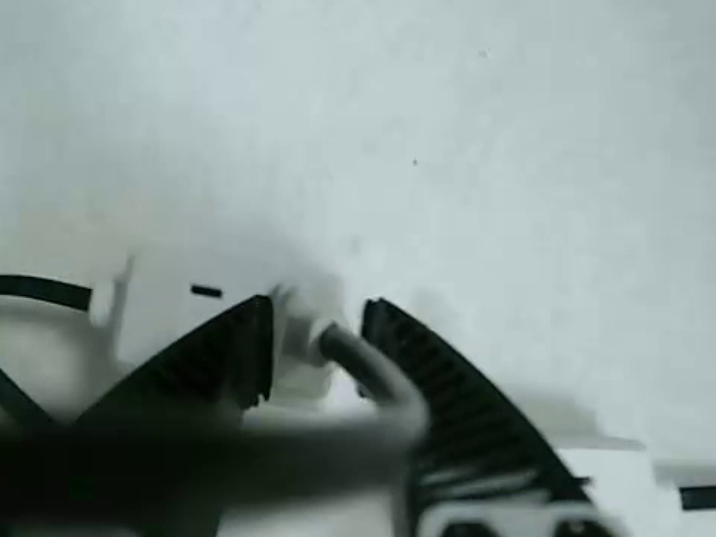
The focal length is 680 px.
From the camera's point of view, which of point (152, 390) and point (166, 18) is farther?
point (166, 18)

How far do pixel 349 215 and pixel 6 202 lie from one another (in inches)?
3.72

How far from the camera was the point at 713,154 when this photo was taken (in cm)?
19.6

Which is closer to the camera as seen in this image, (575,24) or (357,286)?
(357,286)

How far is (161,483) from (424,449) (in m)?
0.035

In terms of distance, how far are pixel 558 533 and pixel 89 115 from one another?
159 millimetres

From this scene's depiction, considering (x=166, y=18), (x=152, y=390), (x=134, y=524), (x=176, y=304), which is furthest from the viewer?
(x=166, y=18)

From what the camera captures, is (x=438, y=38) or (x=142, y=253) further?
(x=438, y=38)

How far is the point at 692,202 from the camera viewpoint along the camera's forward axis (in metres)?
0.192

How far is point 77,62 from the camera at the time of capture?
18.8 centimetres

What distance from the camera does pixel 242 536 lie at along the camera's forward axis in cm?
16.6

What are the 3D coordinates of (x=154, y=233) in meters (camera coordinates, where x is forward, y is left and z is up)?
(0.179, 0.054, 0.009)

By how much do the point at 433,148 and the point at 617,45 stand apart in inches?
2.63

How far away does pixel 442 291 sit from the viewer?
181 mm

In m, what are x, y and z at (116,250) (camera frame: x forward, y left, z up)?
(0.177, 0.064, 0.005)

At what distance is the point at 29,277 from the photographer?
175 millimetres

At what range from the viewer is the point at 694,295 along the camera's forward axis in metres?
0.185

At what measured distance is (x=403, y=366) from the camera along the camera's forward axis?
116 mm

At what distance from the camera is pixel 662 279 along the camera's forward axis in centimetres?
18.6

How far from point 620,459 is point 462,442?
0.092 m

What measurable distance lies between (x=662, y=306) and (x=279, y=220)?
0.102 meters

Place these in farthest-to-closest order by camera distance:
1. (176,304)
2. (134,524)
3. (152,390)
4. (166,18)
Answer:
(166,18) → (176,304) → (152,390) → (134,524)

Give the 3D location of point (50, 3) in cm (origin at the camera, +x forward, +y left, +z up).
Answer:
(19.3, 9.1, 7.9)
